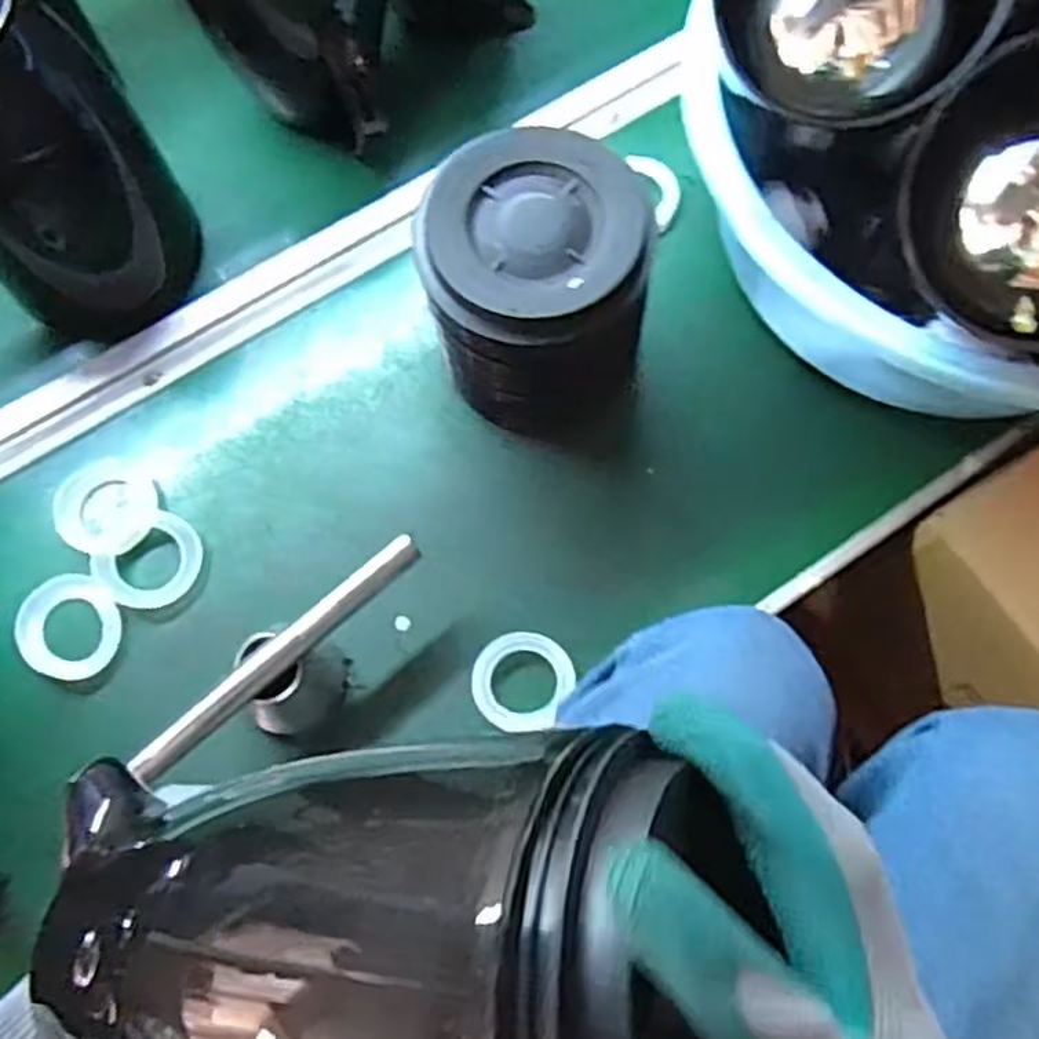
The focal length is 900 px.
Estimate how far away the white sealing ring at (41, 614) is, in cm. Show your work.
Endpoints: (13, 627), (122, 627)
True size ≈ 6.3 cm
Size in pixels = 122 − 13 = 109 px
Depth = focal length × true size ÷ size in pixels = 900 × 6.3 ÷ 109 = 52.0 cm
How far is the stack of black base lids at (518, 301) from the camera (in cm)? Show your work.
Endpoints: (534, 126), (534, 436)
True size ≈ 17.9 cm
Size in pixels = 436 − 126 = 310 px
Depth = focal length × true size ÷ size in pixels = 900 × 17.9 ÷ 310 = 52.0 cm
